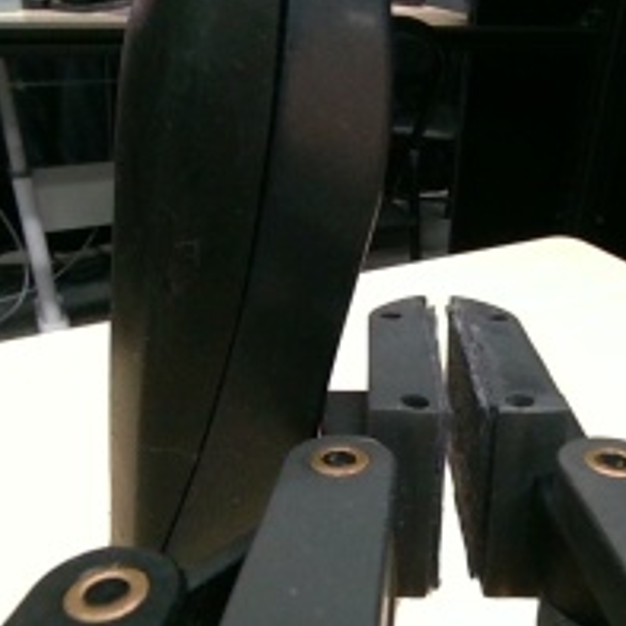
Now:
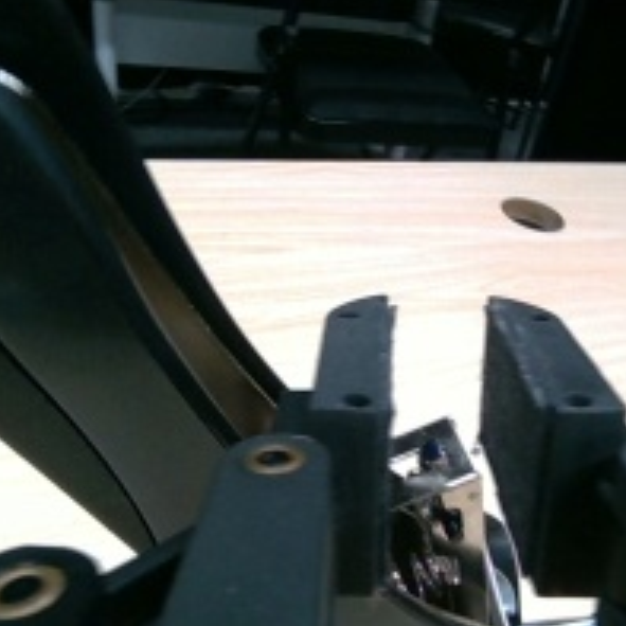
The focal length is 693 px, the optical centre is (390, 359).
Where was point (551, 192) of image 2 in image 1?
[425, 292]
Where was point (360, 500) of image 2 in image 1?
on the gripper
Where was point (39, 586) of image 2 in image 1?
on the gripper
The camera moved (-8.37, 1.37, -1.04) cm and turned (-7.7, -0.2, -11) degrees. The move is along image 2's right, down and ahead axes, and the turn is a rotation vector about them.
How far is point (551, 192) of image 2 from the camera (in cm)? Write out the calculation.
Match in image 1: (425, 292)
Lens distortion: small
With the camera's turn undone = (425, 292) rotated by (7.7, 0.2, 11) degrees = (450, 205)
Disparity in x = 450 - 551 = -101 px
Pixels from centre = 450 - 390 = 60 px
Depth = (focal length × move right - pixels from centre × move ahead) / disparity = (693 × (-8.37) - 60 × (-1.04)) / (-101) = (-5800.41 - (-62.4)) / (-101) = -5738.01 / (-101) = 56.8 cm
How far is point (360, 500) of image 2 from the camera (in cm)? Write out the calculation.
Match in image 1: it moves with the camera, so can't triangulate
Depth by eye ≈ 8.1 cm
